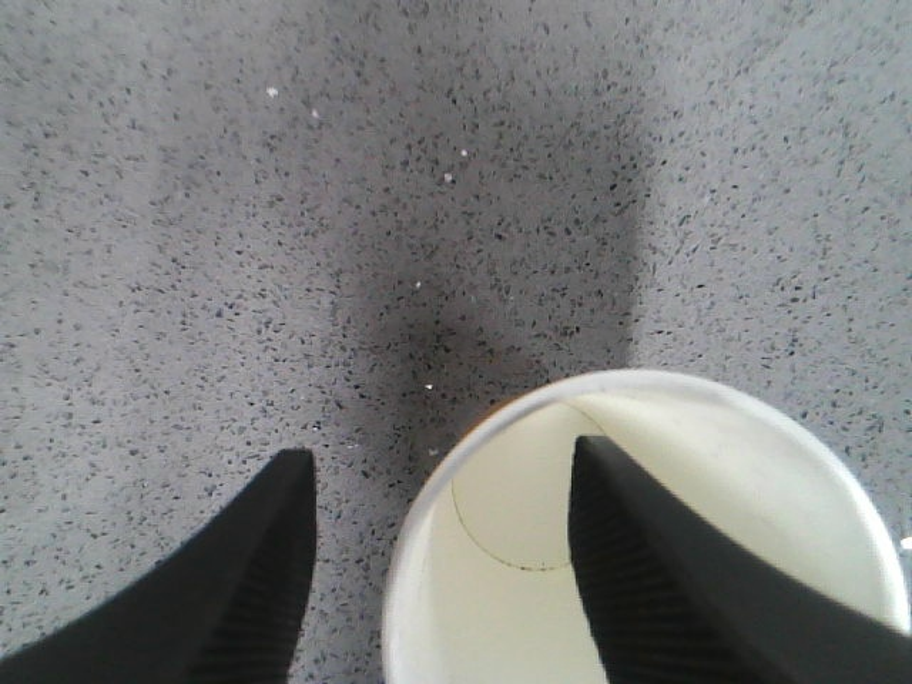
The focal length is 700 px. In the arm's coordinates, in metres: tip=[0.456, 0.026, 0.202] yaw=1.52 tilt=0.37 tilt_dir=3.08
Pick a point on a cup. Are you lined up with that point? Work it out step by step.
Cup: pixel (738, 466)
Where the gripper would land: (439, 474)
Offset right in the image: about 0.062 m
Offset up in the image: about -0.001 m
Image right, in the arm's axes = (cos(yaw), sin(yaw)) = (cos(1.52), sin(1.52)) = (0.051, 0.999)
Image up, in the arm's axes = (-sin(yaw), cos(yaw)) = (-0.999, 0.051)
Move = offset right * image right + offset up * image up = 0.062 * (0.051, 0.999) + (-0.001) * (-0.999, 0.051) = (0.004, 0.062) m
Target = tip + move = (0.456, 0.026) + (0.004, 0.062) = (0.460, 0.088) m
Length of the move = sqrt(0.004^2 + 0.062^2) = 0.062 m
Lined up (within 0.02 m)? 0.062 >= 0.02, so no
